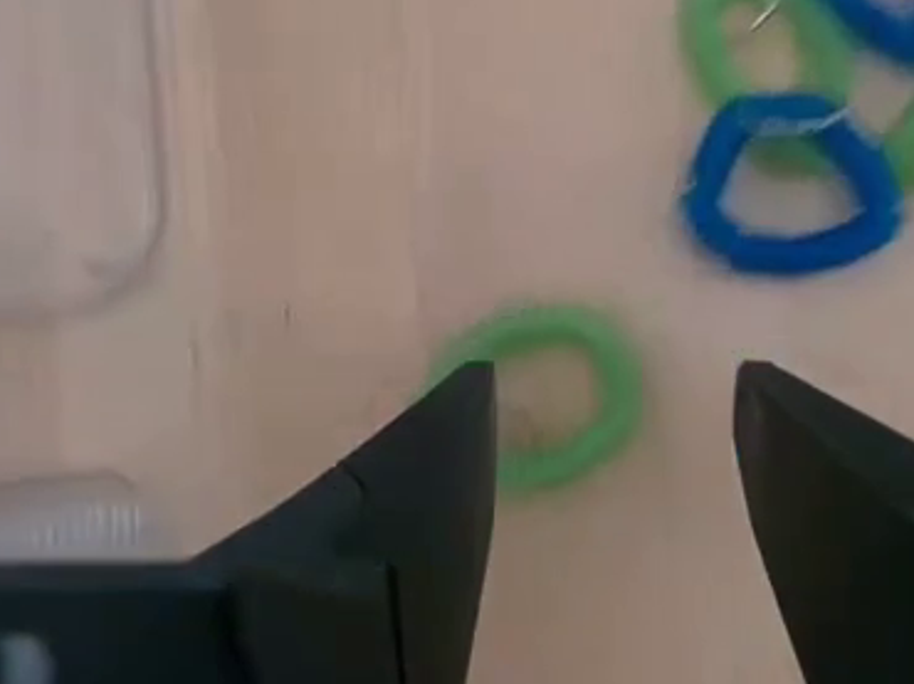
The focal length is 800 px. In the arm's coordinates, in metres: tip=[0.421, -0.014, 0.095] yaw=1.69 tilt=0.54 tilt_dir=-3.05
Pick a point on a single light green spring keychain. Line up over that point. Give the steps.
Single light green spring keychain: at (539, 398)
Where the gripper would land: (564, 418)
Gap right in the picture: about -0.006 m
Gap up in the picture: about 0.005 m
Picture right, in the arm's axes = (cos(yaw), sin(yaw)) = (cos(1.69), sin(1.69)) = (-0.119, 0.993)
Picture up, in the arm's axes = (-sin(yaw), cos(yaw)) = (-0.993, -0.119)
Move = gap right * picture right + gap up * picture up = -0.006 * (-0.119, 0.993) + 0.005 * (-0.993, -0.119) = (-0.004, -0.007) m
Goal = tip + move = (0.421, -0.014) + (-0.004, -0.007) = (0.417, -0.021) m
Length of the move = sqrt((-0.004)^2 + (-0.007)^2) = 0.008 m
Already lined up (within 0.02 m)? 0.008 < 0.02, so yes
